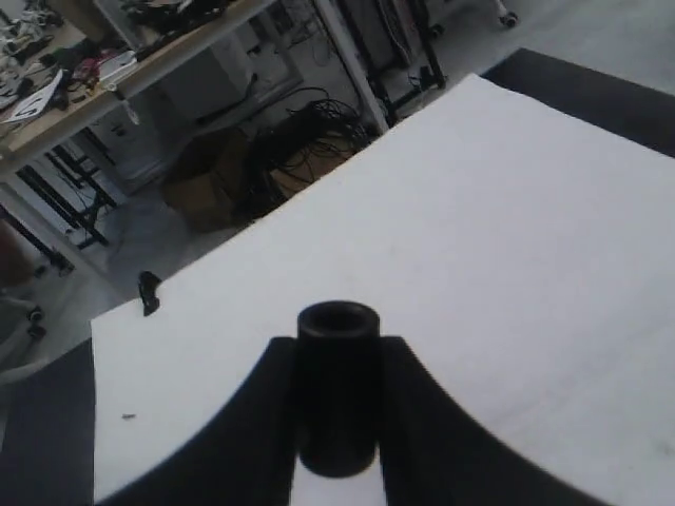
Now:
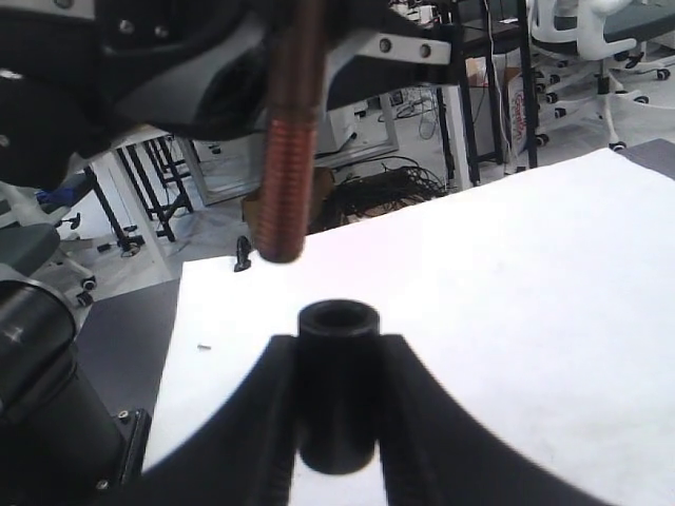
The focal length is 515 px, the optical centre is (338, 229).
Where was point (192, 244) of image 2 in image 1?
[127, 241]
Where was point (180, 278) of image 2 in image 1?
[92, 338]
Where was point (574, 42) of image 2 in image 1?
out of view
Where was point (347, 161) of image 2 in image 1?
[256, 108]
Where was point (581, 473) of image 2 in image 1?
hidden
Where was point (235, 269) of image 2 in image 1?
[145, 312]
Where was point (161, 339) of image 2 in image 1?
[87, 417]
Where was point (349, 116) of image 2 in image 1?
[242, 58]
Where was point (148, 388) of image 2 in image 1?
[85, 478]
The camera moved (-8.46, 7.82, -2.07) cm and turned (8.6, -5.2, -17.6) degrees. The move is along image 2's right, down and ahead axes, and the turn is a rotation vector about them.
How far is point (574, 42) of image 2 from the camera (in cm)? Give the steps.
Same point in image 1: out of view, so can't triangulate
Estimated depth ≈ 201.1 cm
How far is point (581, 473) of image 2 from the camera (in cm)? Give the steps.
Same point in image 1: hidden, so can't triangulate
Estimated depth ≈ 32.6 cm
